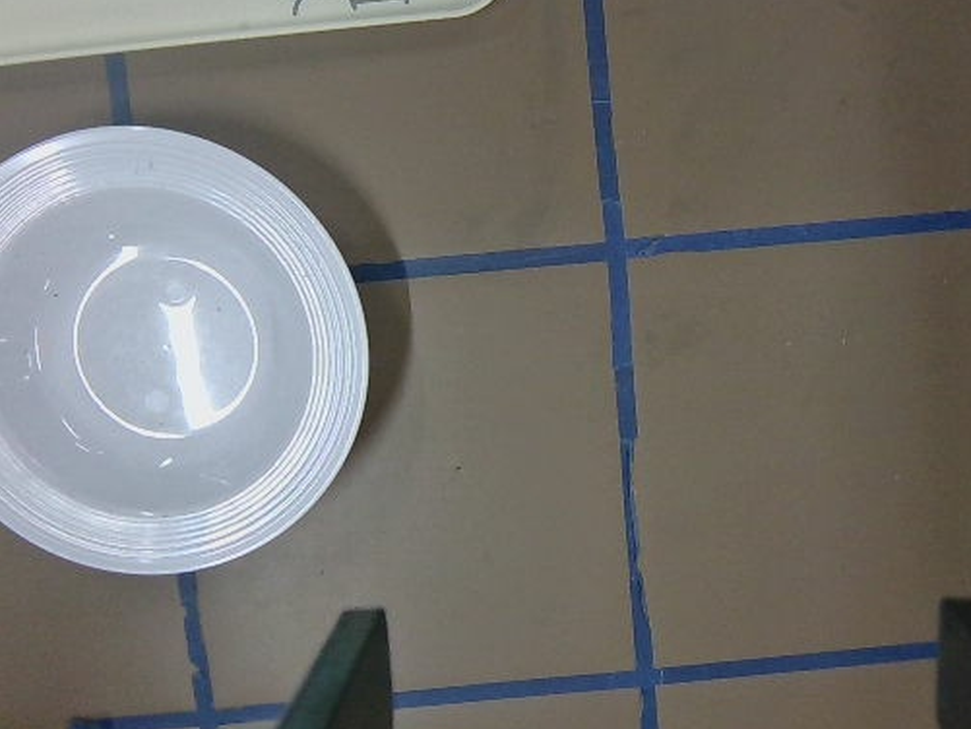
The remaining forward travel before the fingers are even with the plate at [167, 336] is 309 mm.
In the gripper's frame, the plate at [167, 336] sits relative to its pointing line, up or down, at 10 mm up.
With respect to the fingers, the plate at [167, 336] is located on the left.
